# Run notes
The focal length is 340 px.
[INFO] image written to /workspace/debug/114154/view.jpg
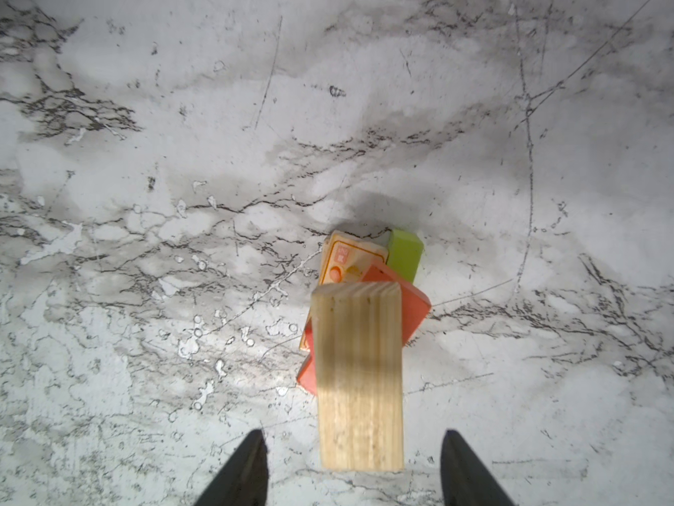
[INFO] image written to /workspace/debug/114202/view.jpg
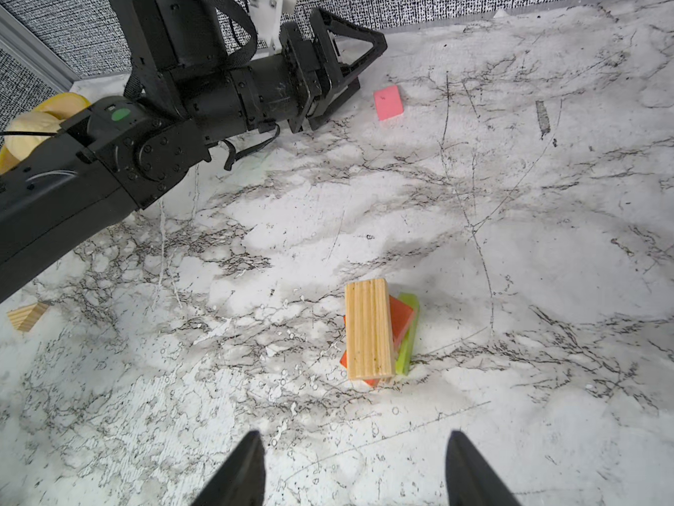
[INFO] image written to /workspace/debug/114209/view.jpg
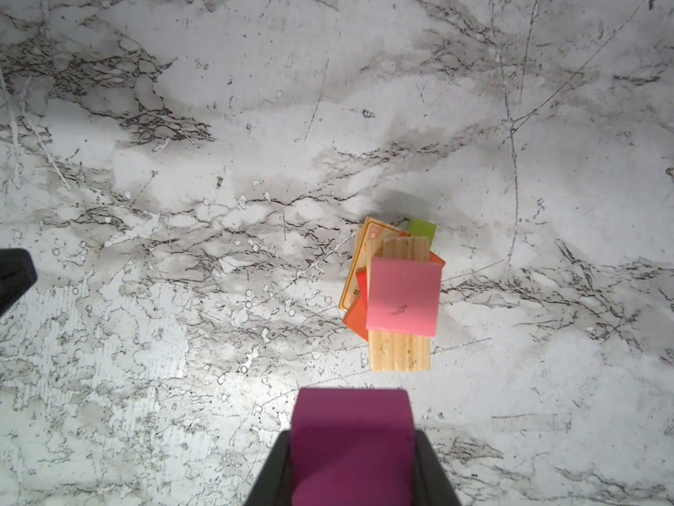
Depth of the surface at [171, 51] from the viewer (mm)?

249 mm

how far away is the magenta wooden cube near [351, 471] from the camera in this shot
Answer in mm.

83 mm

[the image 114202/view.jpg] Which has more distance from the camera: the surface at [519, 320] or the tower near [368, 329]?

The surface at [519, 320]

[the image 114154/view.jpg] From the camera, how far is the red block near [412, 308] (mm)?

135 mm

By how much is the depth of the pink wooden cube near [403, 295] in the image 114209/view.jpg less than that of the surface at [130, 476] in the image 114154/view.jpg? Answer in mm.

95 mm

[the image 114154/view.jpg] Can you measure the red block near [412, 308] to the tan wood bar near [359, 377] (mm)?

38 mm

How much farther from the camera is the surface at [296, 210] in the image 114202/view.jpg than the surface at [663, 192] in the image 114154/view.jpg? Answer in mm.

223 mm

